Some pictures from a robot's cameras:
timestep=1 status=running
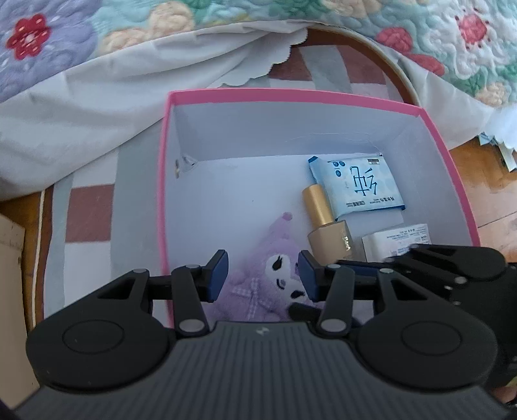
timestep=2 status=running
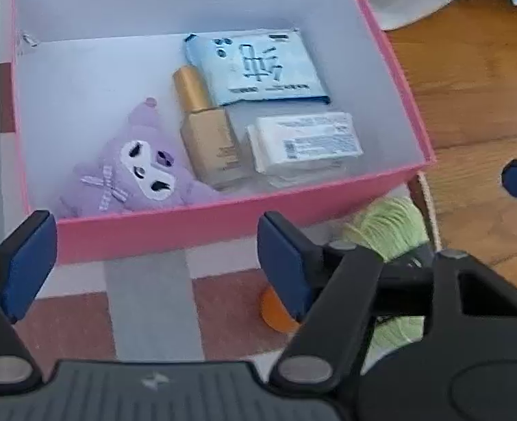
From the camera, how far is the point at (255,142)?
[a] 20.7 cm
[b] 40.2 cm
[b]
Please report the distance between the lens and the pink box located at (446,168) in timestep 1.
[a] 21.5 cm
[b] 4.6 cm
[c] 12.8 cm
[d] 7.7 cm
[a]
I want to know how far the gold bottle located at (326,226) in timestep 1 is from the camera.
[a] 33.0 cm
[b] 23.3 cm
[b]
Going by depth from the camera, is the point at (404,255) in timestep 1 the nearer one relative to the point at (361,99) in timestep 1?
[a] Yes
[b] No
[a]
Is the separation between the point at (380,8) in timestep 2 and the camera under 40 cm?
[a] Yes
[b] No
[b]
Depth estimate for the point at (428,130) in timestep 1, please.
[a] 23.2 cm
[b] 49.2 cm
[a]
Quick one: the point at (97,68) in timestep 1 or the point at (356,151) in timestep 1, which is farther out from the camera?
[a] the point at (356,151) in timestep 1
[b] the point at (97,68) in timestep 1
[a]
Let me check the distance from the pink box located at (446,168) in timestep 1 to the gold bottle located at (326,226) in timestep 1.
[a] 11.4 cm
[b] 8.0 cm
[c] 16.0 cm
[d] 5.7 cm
[c]
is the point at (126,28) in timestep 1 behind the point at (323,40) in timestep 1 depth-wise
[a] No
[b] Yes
[a]
